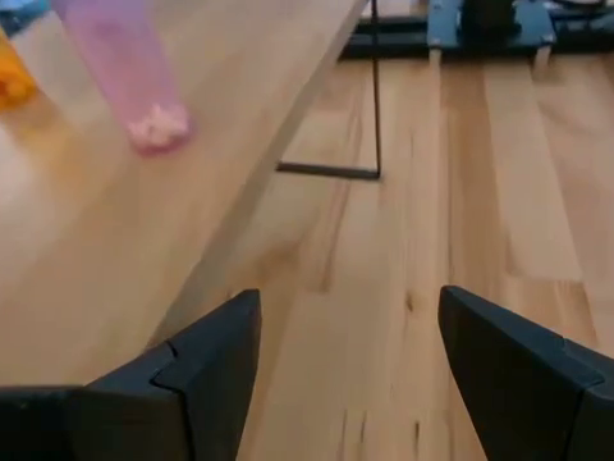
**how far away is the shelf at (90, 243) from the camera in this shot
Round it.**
~11 centimetres.

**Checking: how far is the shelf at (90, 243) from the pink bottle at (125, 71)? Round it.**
~5 centimetres.

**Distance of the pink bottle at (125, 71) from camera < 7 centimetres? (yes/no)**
No.

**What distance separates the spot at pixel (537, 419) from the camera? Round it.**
~7 centimetres.

